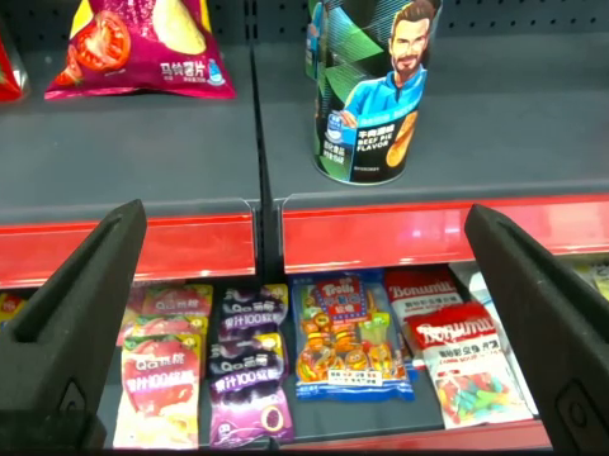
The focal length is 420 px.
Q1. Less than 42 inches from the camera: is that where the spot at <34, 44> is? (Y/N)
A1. Y.

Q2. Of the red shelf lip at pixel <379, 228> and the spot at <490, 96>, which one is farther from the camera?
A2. The spot at <490, 96> is the farther one.

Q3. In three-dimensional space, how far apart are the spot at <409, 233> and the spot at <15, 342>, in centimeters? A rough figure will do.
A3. It's about 23 centimeters.

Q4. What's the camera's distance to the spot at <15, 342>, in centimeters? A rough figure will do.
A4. Maybe 7 centimeters.

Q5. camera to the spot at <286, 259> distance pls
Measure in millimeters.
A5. Close to 260 millimeters.

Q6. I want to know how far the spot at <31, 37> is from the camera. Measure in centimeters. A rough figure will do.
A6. 43 centimeters from the camera.

